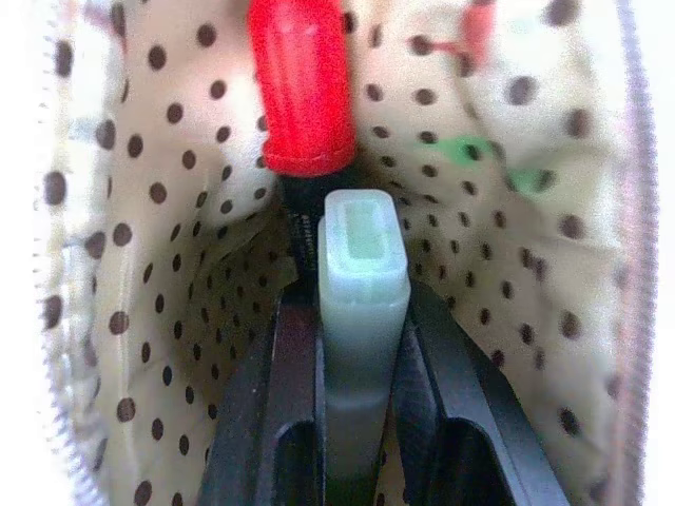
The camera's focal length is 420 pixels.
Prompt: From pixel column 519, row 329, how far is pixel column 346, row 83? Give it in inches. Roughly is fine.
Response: Roughly 2 in.

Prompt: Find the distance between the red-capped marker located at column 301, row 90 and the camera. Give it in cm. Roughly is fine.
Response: Roughly 7 cm.

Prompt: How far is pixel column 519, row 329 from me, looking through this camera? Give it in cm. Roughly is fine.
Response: Roughly 8 cm.

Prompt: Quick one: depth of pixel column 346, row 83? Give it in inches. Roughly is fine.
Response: Roughly 3 in.

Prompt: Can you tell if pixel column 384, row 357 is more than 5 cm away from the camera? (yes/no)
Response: Yes.

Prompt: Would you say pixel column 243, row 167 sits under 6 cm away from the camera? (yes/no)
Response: No.

